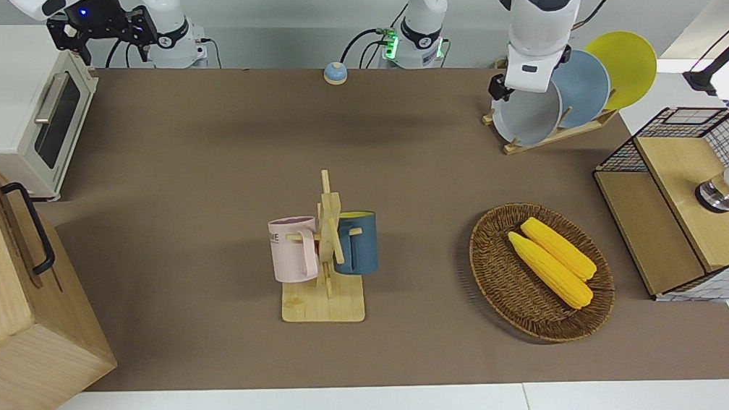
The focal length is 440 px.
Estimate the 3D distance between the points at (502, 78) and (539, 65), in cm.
11.5
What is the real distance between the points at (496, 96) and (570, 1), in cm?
28.4
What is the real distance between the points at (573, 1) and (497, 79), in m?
0.24
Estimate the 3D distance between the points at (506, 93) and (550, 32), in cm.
24.0
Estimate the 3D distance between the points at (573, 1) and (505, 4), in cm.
11.7
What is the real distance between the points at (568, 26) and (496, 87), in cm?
21.5
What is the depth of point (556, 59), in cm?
70.3
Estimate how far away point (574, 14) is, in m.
0.62
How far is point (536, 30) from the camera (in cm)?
64.0
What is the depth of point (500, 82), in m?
0.82
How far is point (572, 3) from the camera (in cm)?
59.4
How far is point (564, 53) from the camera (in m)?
0.81
